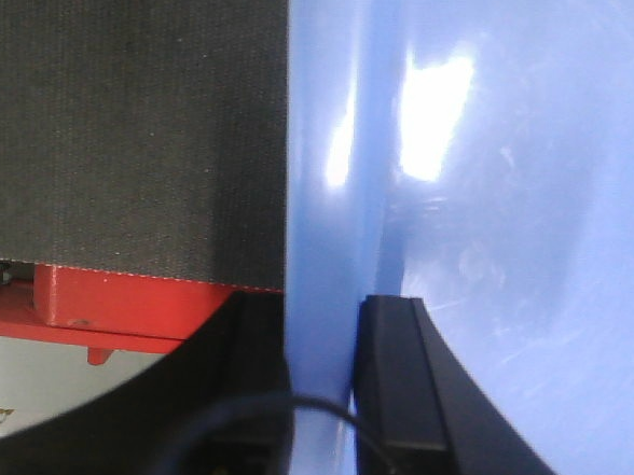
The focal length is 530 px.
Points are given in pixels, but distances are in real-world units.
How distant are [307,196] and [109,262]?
15.6 cm

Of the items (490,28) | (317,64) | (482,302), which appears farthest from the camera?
(482,302)

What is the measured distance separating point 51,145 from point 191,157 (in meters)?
0.06

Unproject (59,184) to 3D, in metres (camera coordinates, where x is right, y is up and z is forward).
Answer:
(-0.104, 0.022, 0.217)

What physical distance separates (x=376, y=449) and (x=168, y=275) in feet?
0.52

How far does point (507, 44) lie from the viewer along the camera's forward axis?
0.437 ft

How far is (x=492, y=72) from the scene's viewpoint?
135 millimetres

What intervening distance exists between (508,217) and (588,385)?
6.5 centimetres

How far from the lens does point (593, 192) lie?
5.78 inches

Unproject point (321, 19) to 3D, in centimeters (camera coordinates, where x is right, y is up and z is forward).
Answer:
(0.1, 3.5, 8.5)

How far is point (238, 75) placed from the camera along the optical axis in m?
0.19

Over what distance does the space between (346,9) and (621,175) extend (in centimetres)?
10.0

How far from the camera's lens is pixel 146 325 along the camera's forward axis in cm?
23.0

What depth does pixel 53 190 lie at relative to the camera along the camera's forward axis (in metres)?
0.22

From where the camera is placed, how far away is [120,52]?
0.667 ft

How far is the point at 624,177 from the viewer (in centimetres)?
14.6

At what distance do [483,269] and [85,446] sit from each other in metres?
0.12

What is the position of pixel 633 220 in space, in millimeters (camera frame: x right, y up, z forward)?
(88, 5, 150)

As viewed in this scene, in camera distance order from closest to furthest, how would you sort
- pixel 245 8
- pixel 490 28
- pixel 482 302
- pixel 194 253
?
pixel 490 28 < pixel 482 302 < pixel 245 8 < pixel 194 253

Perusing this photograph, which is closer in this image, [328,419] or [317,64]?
[317,64]

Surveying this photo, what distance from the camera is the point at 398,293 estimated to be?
15.3 centimetres

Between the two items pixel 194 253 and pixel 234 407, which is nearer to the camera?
pixel 234 407

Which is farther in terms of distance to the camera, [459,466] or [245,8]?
[245,8]
